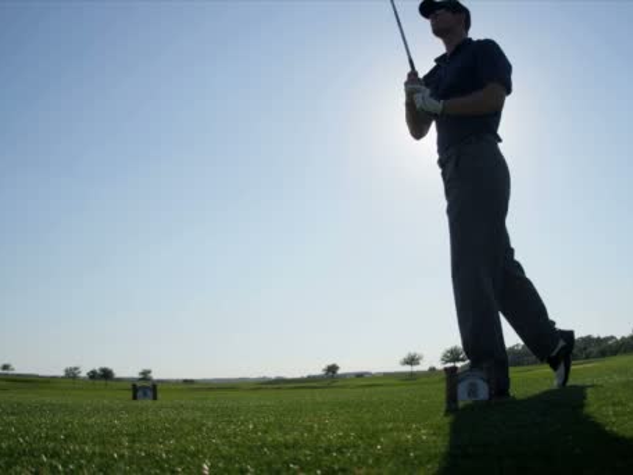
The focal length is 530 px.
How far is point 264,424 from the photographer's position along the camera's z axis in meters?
4.31

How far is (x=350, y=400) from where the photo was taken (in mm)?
8717

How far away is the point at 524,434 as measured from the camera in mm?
3012

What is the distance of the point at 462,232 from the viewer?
5.27 meters

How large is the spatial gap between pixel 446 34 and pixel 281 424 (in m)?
4.73

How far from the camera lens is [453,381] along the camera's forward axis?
4.68 m

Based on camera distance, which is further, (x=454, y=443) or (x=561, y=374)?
(x=561, y=374)

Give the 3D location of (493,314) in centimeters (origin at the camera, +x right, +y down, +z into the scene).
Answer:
(172, 75, 508)

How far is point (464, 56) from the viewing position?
5.80 metres

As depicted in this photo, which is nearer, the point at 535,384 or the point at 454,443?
the point at 454,443

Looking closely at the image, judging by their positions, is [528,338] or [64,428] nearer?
[64,428]

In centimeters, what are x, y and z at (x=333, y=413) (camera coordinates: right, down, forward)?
(18, 178, 535)

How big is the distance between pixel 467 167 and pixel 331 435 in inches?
124

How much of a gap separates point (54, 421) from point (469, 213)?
4325 millimetres

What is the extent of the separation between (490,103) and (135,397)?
49.0ft

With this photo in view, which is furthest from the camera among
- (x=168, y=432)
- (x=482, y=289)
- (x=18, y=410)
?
(x=18, y=410)

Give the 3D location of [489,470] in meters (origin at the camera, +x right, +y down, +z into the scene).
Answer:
(0.79, 1.06, 2.39)

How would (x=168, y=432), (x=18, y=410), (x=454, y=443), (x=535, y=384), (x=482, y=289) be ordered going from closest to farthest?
(x=454, y=443) → (x=168, y=432) → (x=482, y=289) → (x=18, y=410) → (x=535, y=384)

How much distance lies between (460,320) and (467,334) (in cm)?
18

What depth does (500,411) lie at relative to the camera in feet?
13.2

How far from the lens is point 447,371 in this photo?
464 centimetres

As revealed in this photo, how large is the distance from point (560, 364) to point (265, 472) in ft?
14.4

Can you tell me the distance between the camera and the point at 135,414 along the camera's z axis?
5.93m
